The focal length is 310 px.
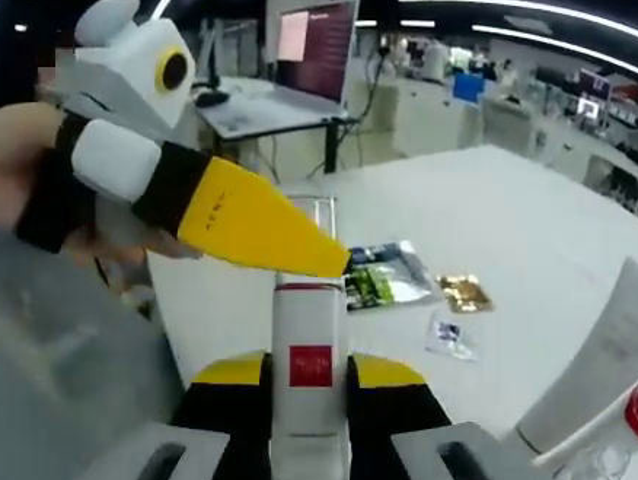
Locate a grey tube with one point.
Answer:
(602, 358)

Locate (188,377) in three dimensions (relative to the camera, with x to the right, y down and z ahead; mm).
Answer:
(-120, 129, 250)

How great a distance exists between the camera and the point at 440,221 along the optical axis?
51.3 centimetres

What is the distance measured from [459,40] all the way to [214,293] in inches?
222.78

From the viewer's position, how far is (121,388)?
0.734ft

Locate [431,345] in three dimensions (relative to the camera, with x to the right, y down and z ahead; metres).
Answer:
(0.117, 0.110, 0.295)

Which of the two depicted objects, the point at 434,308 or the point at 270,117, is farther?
the point at 270,117

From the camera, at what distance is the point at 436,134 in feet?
8.195

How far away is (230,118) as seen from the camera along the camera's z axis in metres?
0.575

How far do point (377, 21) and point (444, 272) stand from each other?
17.684 ft

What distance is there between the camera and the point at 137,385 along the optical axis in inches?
9.13

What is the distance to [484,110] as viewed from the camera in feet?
5.642

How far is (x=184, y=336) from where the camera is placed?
29.0 cm

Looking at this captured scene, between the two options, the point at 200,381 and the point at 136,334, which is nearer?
the point at 200,381

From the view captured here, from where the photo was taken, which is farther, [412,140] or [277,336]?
[412,140]

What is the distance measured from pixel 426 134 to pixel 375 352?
2.714m

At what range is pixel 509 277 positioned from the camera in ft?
1.262

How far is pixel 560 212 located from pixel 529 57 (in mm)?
4991
